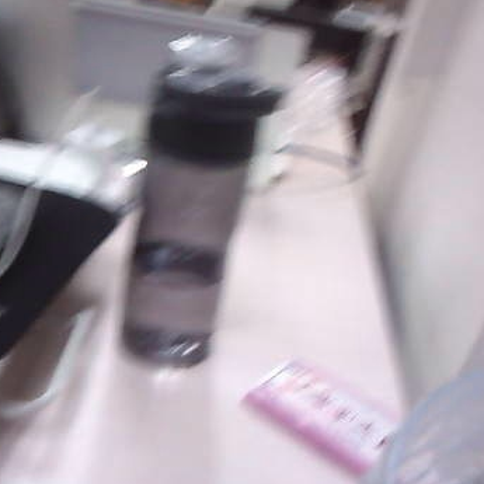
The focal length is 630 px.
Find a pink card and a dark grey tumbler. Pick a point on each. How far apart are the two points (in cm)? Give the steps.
Pink card: pixel (327, 415), depth ≈ 41.4 cm
Dark grey tumbler: pixel (194, 219), depth ≈ 39.2 cm
Offset in the image plane ≈ 15.3 cm
Depth offset = 41.4 − 39.2 = 2.2 cm
Straight-line distance = √(offset in the image plane² + depth offset²) = √(15.3² + 2.2²) = 15.5 cm
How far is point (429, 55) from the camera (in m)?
0.64
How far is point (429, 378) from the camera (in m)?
0.49
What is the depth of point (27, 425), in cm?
38.8
